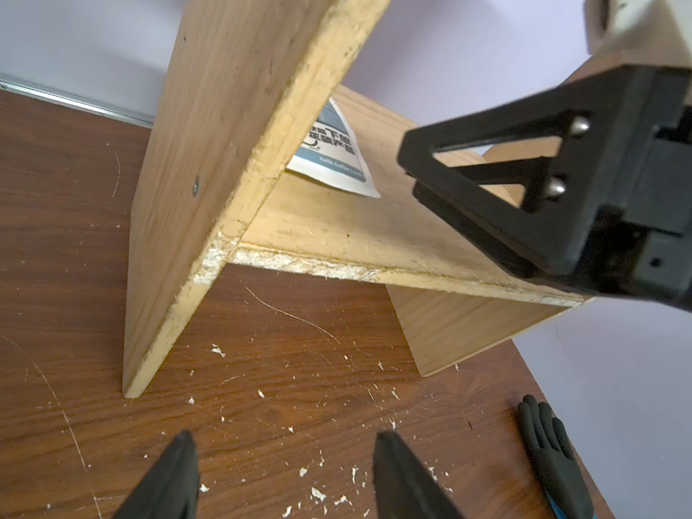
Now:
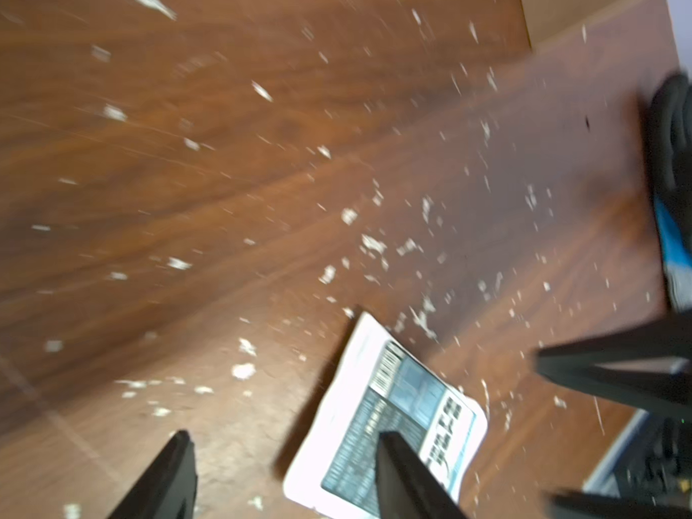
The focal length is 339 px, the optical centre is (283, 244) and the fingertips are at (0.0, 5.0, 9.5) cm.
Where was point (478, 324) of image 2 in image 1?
out of view
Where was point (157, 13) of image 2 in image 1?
[218, 355]
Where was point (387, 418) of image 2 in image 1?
out of view
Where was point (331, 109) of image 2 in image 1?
[296, 405]
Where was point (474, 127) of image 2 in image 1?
[385, 422]
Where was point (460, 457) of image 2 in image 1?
out of view
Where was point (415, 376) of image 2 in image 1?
out of view
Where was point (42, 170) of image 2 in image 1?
[155, 426]
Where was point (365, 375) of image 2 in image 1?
out of view
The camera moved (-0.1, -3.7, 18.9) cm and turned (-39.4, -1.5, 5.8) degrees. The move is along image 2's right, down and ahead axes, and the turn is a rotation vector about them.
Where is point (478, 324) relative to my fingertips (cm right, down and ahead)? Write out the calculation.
Match in image 1: out of view, so can't triangulate
Depth by eye ≈ 23.8 cm
Right of the camera ≈ 13.6 cm
Down from the camera ≈ 5.2 cm
From the fingertips = (right, down, depth) - fingertips = (13.6, 5.2, 23.8) - (0.0, 5.0, 9.5) = (13.6, 0.2, 14.3) cm
Between the fingers? no
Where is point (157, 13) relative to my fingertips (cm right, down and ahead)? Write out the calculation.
Match in image 1: (218, 355)
Lens distortion: small, but non-square pixels can throw off triangulation
Depth by eye ≈ 15.5 cm
Right of the camera ≈ -5.8 cm
Down from the camera ≈ -9.9 cm
From the fingertips = (right, down, depth) - fingertips = (-5.8, -9.9, 15.5) - (0.0, 5.0, 9.5) = (-5.8, -14.9, 6.0) cm
Between the fingers? no
